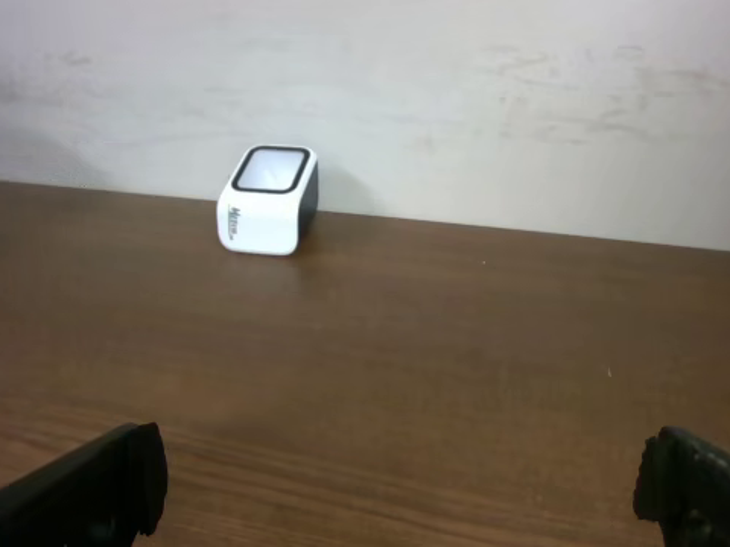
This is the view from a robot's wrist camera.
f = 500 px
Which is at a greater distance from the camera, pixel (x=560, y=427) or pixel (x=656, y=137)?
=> Pixel (x=656, y=137), I'd say.
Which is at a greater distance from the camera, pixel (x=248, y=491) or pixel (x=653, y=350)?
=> Pixel (x=653, y=350), I'd say.
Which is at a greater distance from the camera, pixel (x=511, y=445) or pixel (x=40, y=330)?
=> Pixel (x=40, y=330), I'd say.
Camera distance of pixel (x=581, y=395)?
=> Roughly 35.1 cm.
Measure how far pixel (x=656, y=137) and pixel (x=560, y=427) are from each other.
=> Somewhere around 37.2 cm.
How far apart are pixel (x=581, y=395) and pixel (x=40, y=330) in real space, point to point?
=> They're about 44.1 cm apart.
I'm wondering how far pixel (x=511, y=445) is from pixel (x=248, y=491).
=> About 16.4 cm, straight-line.
